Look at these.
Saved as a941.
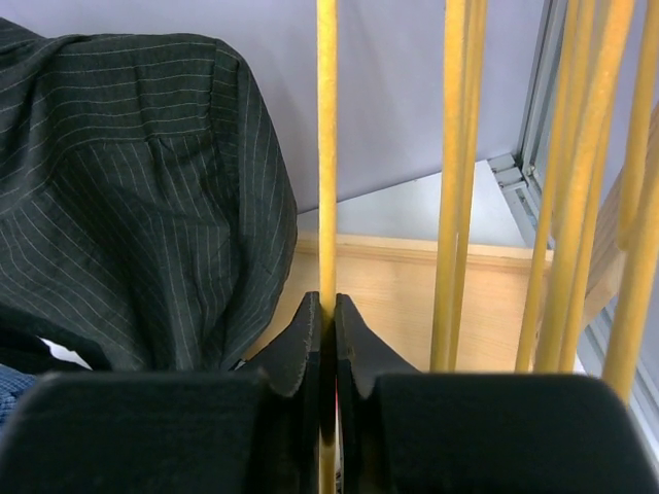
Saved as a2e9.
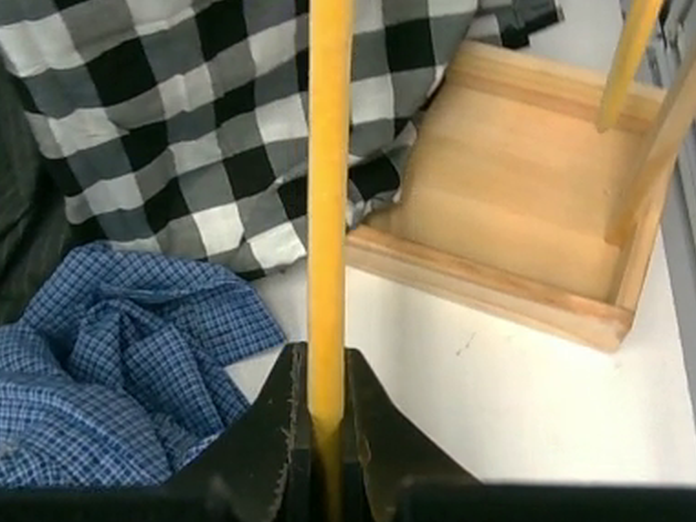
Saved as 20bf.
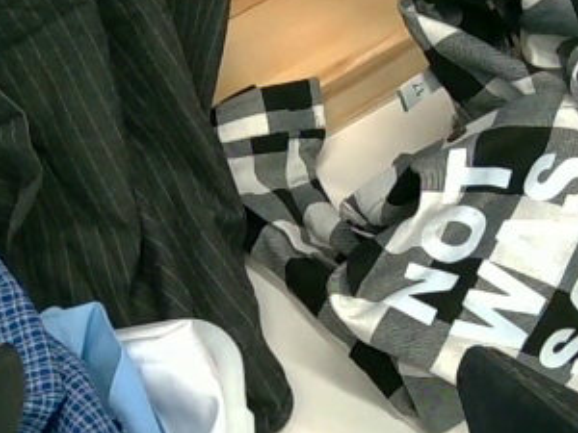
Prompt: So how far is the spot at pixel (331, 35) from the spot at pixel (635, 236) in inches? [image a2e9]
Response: 21 inches

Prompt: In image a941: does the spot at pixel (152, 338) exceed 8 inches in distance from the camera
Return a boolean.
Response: True

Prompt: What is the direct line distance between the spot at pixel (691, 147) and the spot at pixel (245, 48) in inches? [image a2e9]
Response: 18 inches

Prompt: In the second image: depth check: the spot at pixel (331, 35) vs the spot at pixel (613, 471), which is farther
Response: The spot at pixel (613, 471)

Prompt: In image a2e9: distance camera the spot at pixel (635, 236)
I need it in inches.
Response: 23 inches

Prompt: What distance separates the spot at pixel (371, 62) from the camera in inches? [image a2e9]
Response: 23 inches

